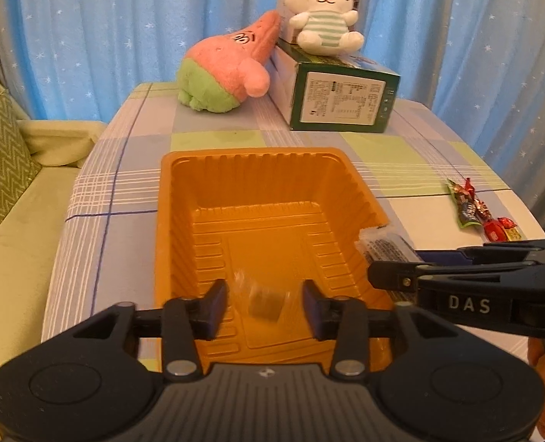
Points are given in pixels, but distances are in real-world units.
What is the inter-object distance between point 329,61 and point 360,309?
44.2cm

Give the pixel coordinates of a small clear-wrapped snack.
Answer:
(264, 301)

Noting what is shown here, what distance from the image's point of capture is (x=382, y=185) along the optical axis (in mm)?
409

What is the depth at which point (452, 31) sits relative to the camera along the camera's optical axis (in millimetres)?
584

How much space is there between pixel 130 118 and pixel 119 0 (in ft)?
1.739

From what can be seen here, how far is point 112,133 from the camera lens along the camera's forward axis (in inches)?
16.56

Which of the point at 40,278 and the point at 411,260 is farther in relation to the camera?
the point at 40,278

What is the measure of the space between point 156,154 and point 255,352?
309mm

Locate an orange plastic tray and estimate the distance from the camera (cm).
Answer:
(258, 173), 32.4 cm

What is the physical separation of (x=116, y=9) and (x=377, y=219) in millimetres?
928

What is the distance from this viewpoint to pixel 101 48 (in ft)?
2.314

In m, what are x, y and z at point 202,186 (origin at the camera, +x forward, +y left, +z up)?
(0.316, 0.079, 0.038)

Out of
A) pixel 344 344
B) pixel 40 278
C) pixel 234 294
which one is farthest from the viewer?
pixel 40 278

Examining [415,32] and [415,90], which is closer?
[415,32]

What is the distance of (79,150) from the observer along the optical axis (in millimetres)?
813

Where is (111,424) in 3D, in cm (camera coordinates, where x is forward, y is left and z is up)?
(3.8, 3.0, -3.9)

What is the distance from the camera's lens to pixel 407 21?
61.2 centimetres

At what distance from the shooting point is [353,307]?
94 mm

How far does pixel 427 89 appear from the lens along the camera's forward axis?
0.699 m
